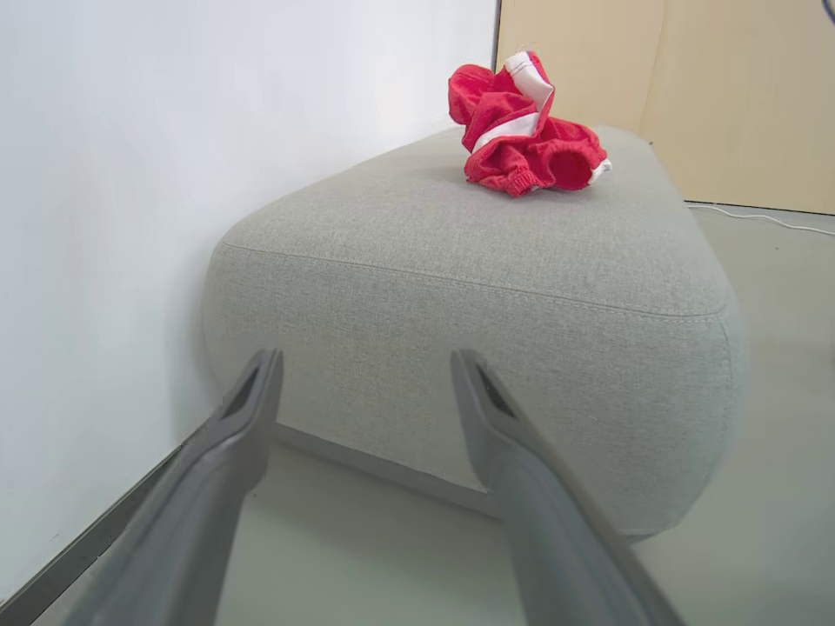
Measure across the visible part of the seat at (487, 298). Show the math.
Real span ~ 49.9 cm
Edge pixels: (230, 230), (745, 367)
Span in the image = sqrt((745 - 230)**2 + (367 - 230)**2) = 533 px
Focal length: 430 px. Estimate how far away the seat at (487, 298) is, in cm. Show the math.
Distance from the camera = focal length * real span / span in the image = 430 * 49.9 / 533 = 40.3 cm
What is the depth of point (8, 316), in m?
0.367
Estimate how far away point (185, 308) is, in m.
0.546
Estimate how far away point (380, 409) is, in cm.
42.8
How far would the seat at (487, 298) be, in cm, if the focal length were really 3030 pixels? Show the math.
Distance from the camera = focal length * real span / span in the image = 3030 * 49.9 / 533 = 283.7 cm
